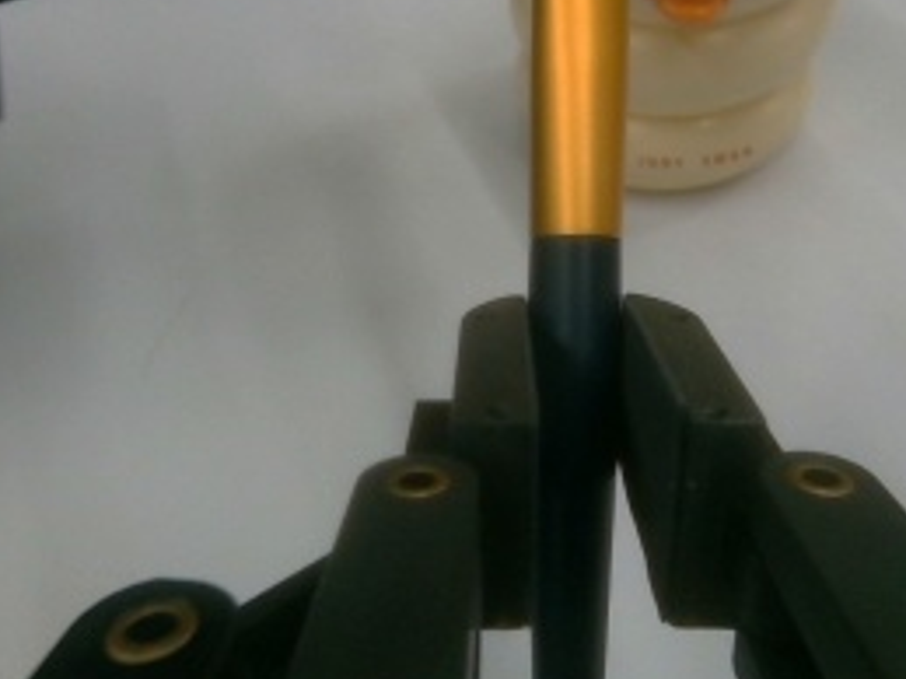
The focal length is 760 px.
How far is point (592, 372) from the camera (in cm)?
8.9
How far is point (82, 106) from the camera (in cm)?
31.7
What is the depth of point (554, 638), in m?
0.086
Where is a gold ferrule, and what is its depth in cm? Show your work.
Location: (578, 71)
Edges: (532, 61), (623, 63)
Size in the image = √((623 - 532)² + (63 - 61)²) = 91 px
True size ≈ 1.0 cm
Distance = focal length · true size / size in the image = 760 · 1.0 / 91 = 8.4 cm
